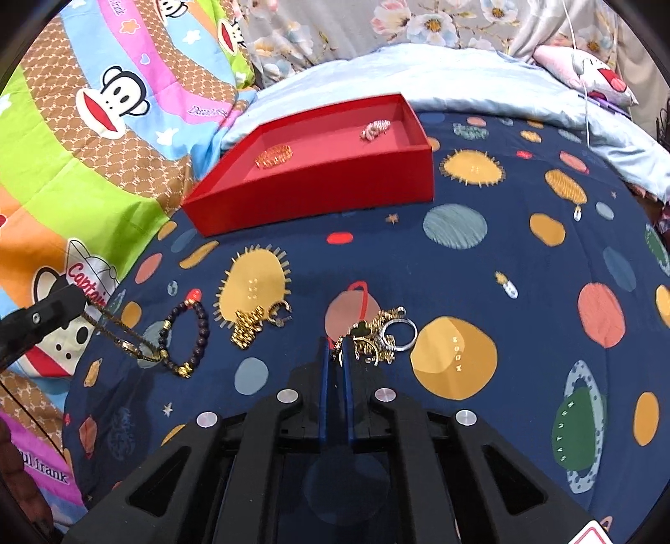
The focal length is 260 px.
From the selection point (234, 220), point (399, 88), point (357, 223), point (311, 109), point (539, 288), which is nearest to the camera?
point (539, 288)

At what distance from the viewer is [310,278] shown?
17.8cm

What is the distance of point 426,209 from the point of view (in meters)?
0.20

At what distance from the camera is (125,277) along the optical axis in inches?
10.94

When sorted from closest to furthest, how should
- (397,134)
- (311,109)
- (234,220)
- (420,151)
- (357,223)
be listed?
(420,151)
(357,223)
(234,220)
(397,134)
(311,109)

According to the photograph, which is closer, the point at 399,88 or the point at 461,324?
the point at 461,324

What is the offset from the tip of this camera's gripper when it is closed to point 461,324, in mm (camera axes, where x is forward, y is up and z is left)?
(3, 13, -69)

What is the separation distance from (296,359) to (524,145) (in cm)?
35.9

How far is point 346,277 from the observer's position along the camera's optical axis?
17.1 cm

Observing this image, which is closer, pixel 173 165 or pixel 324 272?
pixel 324 272

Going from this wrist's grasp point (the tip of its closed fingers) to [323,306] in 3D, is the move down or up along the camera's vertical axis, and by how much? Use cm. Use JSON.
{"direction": "up", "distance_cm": 2.1}

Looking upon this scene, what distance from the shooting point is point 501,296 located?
0.439 ft

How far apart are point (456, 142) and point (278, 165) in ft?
0.78

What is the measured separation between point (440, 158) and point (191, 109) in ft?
2.03

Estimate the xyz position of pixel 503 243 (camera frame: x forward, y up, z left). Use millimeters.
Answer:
(156, 27, -118)

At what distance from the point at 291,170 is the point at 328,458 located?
0.635ft

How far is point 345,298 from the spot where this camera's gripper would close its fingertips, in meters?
0.04

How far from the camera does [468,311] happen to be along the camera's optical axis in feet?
0.44

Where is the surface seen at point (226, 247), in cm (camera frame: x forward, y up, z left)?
(23.1, 3.3, 10.5)

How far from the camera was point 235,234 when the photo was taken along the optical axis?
24.3cm

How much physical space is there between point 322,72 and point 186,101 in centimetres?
56.0

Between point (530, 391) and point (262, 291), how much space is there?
0.602 ft

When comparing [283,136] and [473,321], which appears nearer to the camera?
[473,321]

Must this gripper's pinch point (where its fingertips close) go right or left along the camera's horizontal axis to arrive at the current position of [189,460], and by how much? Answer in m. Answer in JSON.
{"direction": "left", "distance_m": 0.039}

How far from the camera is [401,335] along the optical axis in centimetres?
13.9

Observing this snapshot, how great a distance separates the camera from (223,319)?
0.594ft

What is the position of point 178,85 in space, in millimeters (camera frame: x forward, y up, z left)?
(455, 536, 434)
